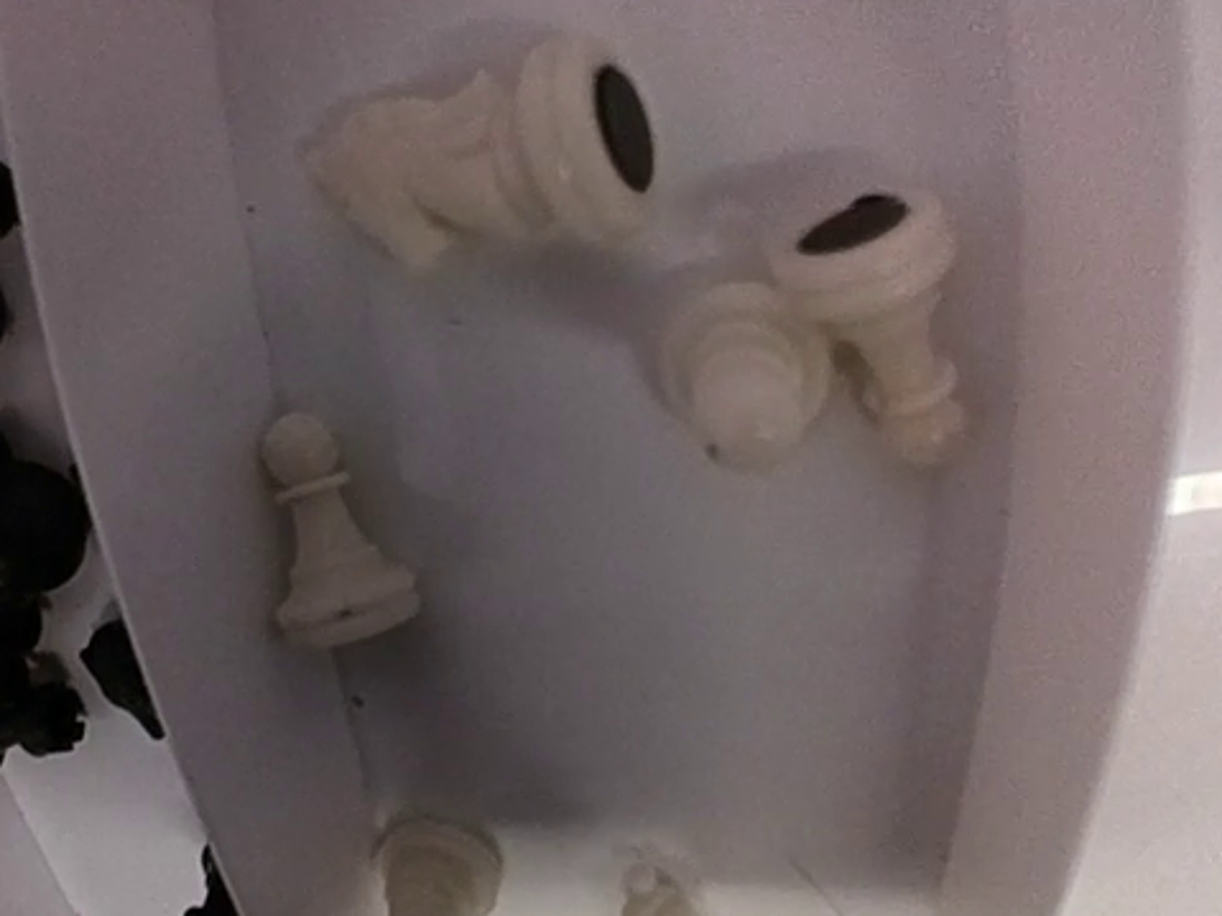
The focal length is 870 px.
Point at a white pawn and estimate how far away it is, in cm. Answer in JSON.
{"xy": [350, 595], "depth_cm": 9.3}
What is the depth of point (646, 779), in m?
0.104
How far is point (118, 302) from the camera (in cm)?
6.9
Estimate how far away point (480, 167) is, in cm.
6.8
